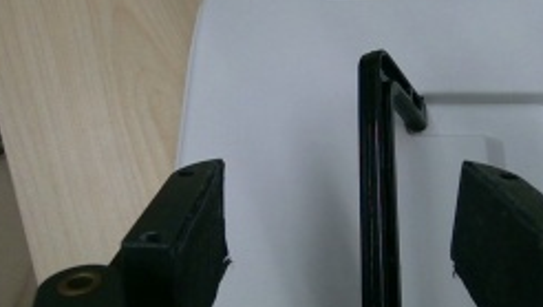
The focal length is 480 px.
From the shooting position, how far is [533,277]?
7.3cm

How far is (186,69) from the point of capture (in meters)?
0.225

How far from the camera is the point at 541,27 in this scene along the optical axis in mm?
185

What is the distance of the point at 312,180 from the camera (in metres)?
0.182

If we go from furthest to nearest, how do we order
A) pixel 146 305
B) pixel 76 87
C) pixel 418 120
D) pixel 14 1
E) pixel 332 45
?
pixel 14 1
pixel 76 87
pixel 332 45
pixel 418 120
pixel 146 305

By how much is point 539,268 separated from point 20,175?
0.212 meters

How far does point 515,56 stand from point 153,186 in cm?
15.7

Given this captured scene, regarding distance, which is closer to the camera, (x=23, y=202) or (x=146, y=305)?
(x=146, y=305)

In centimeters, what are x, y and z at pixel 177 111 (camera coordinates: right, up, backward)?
(-4.2, 1.9, -21.8)

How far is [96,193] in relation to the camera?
0.210m

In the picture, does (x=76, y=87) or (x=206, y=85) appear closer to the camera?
(x=206, y=85)

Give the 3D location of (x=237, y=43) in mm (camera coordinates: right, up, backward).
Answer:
(-14, 46, -201)

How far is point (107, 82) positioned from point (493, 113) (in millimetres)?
170

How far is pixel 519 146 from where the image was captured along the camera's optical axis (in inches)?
7.02

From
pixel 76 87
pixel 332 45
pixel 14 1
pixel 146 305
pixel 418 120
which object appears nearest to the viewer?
pixel 146 305

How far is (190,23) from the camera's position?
0.763ft

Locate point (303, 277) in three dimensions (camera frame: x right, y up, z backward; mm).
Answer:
(12, -44, -172)

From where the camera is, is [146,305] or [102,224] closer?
[146,305]

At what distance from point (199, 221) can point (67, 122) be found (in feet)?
0.532

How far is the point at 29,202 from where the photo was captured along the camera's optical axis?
0.213 m

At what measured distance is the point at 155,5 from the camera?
23.9 cm

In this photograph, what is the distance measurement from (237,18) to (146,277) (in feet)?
0.496

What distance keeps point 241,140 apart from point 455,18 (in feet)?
0.328
